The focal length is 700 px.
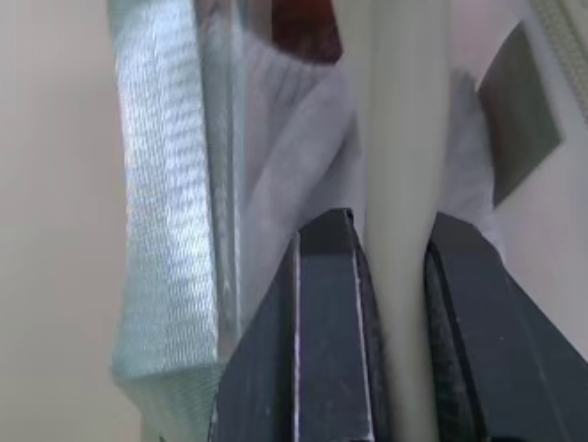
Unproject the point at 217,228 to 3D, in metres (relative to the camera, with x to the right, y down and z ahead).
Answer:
(-0.012, 0.001, 0.113)

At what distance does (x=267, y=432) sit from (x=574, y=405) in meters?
0.03

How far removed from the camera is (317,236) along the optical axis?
76mm

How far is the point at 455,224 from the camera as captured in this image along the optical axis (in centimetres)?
7.6

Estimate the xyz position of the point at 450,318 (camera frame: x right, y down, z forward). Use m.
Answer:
(0.015, 0.009, 0.066)

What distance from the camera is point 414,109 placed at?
7.6 centimetres

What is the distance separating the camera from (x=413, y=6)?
3.04 inches

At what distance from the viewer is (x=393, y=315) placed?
71mm

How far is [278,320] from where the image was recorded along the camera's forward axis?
0.07m

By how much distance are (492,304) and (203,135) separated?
0.07 metres

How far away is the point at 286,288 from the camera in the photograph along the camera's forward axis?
7.1cm

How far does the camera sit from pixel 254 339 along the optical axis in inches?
2.64

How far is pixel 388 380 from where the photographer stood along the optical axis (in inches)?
2.71

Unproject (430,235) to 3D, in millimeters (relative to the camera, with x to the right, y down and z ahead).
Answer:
(14, 1, 74)
